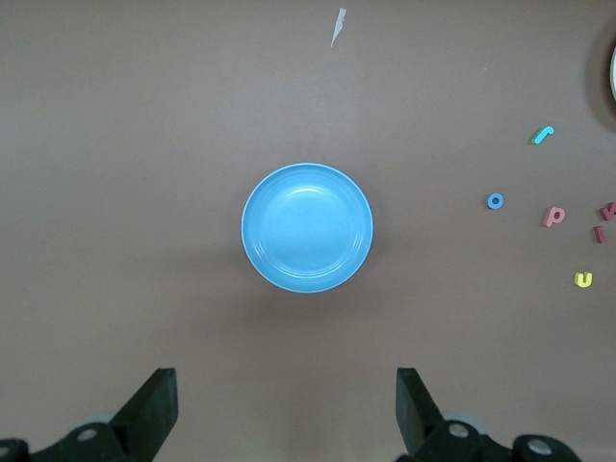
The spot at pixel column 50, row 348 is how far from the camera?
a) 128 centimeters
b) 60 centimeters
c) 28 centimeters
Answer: b)
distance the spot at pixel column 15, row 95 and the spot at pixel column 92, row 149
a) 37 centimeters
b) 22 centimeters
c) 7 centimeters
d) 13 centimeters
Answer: d)
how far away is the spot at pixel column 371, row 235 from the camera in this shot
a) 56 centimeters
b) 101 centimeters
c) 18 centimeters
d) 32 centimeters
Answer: a)
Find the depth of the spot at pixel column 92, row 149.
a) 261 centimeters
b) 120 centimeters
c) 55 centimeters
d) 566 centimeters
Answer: c)
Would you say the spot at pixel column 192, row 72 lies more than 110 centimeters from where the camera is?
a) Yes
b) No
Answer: b)
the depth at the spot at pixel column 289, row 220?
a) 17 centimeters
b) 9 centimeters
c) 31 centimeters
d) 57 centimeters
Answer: d)
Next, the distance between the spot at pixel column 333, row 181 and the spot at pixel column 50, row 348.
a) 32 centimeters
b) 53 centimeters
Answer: b)
